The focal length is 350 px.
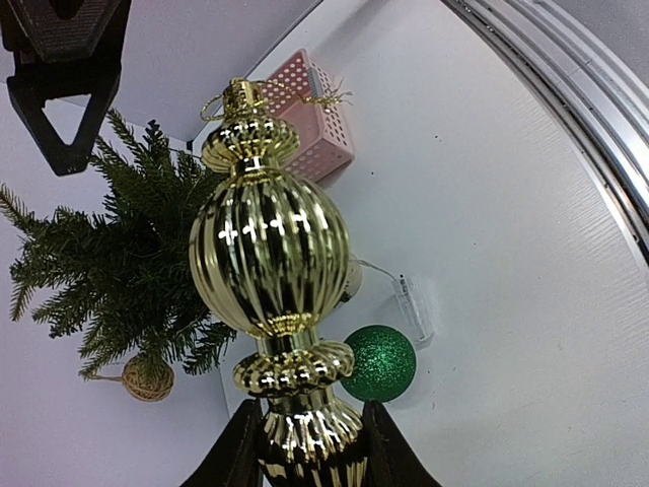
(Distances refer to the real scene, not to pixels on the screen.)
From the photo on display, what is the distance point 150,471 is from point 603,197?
30.16 inches

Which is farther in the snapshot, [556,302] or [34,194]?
[34,194]

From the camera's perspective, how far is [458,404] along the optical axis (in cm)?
33.9

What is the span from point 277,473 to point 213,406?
2.194 feet

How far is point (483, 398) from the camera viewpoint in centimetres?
32.1

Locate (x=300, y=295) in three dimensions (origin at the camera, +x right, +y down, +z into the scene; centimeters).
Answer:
(-0.3, 1.2, 7.1)

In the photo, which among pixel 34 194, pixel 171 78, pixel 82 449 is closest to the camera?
pixel 82 449

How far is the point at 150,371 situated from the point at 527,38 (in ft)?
1.870

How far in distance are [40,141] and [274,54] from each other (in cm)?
72.6

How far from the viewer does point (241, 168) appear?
7.9 cm

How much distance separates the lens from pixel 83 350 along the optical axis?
28.1 centimetres

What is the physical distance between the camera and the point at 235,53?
0.755 metres

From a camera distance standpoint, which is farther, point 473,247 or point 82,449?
point 82,449

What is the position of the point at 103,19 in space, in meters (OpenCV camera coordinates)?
(-0.069, -0.071, 0.083)

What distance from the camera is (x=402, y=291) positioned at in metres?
0.418

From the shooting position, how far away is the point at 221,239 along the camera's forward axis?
0.069 metres

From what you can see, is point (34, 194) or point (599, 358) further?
point (34, 194)

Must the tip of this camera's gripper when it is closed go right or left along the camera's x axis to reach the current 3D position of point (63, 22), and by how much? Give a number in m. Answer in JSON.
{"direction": "left", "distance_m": 0.079}

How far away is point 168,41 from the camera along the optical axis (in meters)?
0.670

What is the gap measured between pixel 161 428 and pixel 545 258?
0.656m

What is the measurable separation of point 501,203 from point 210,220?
363 millimetres

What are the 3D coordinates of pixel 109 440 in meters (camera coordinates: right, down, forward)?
(-0.351, 0.346, 0.447)

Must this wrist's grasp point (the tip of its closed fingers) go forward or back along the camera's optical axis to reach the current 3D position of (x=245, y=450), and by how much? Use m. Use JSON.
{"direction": "back", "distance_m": 0.029}

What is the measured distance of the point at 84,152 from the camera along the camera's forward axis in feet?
0.416

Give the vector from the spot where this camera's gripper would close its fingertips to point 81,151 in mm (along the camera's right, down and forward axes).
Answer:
(-103, -91, 33)

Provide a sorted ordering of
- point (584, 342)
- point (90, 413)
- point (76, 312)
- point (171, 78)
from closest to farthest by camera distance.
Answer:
point (76, 312) → point (584, 342) → point (90, 413) → point (171, 78)

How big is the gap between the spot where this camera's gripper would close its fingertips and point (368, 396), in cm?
21.6
